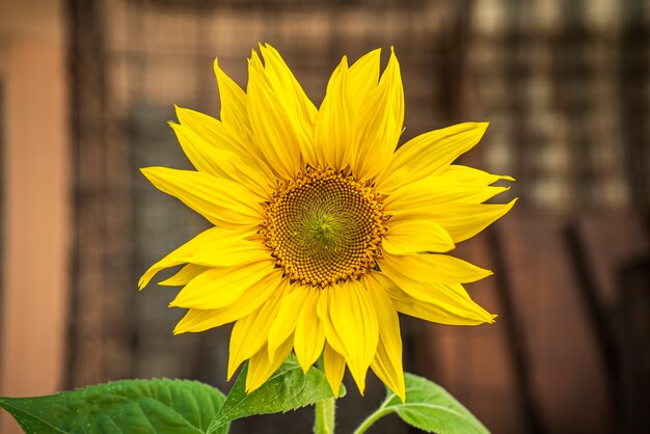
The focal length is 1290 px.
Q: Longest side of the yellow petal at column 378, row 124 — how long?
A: around 2.2 in
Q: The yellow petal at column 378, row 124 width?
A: around 0.8 in
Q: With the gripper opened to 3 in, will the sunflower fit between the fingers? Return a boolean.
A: false
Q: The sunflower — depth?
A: around 22.4 in
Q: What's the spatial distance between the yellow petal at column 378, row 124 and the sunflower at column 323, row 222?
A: around 2.2 in
